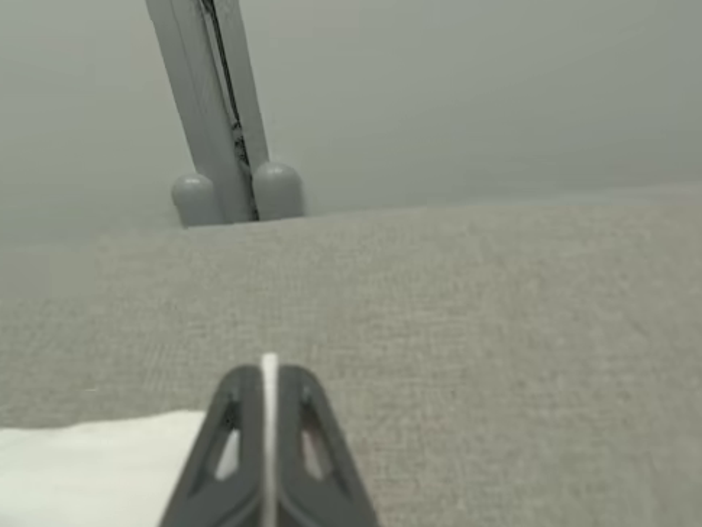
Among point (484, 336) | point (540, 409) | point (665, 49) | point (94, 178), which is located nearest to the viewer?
point (540, 409)

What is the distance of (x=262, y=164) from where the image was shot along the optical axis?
598 mm

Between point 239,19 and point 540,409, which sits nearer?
point 540,409

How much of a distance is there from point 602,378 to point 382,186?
41.6cm

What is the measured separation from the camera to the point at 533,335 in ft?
0.738

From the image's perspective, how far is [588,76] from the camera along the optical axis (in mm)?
545

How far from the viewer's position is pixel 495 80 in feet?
1.806

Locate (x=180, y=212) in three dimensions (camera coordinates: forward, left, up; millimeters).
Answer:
(609, 149, 45)

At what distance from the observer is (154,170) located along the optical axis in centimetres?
59.7

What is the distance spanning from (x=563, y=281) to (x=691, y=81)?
0.363 m

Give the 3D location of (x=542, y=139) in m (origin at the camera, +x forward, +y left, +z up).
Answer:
(0.574, -0.143, 0.093)

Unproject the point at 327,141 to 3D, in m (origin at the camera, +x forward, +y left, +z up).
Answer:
(0.587, 0.021, 0.098)

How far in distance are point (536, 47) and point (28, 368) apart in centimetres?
42.8

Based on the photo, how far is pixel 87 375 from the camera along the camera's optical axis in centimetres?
22.7

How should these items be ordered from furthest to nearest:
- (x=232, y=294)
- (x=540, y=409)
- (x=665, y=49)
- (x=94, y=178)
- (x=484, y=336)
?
(x=94, y=178) → (x=665, y=49) → (x=232, y=294) → (x=484, y=336) → (x=540, y=409)

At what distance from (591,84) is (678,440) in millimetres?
413

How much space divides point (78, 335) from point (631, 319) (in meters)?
0.188

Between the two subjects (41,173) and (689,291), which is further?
(41,173)

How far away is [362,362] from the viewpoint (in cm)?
22.1

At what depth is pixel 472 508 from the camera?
17.1cm

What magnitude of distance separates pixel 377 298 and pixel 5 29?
436 mm

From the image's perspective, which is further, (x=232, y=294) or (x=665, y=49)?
(x=665, y=49)

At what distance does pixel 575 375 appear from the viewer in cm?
20.8
